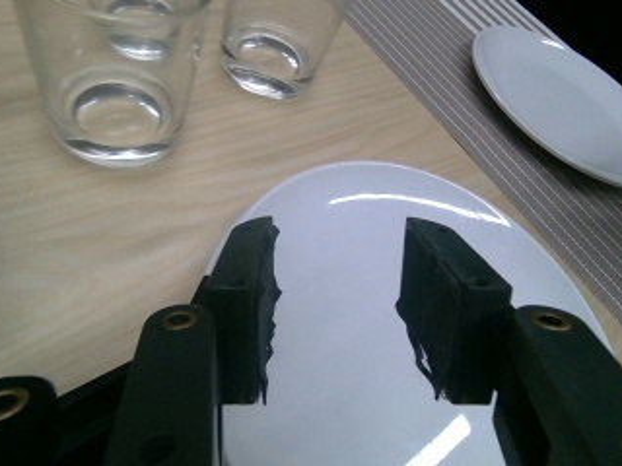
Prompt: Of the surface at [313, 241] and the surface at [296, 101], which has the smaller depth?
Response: The surface at [313, 241].

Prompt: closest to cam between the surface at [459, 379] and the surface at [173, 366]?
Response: The surface at [173, 366].

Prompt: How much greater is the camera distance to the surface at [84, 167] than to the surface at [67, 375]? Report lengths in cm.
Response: 4.8 cm.

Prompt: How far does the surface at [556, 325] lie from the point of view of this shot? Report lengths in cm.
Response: 6.9 cm.

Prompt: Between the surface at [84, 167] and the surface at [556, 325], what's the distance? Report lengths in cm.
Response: 20.2 cm.

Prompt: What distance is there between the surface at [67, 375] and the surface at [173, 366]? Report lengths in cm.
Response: 12.2 cm.

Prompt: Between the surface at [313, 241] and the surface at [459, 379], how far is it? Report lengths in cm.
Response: 13.4 cm.

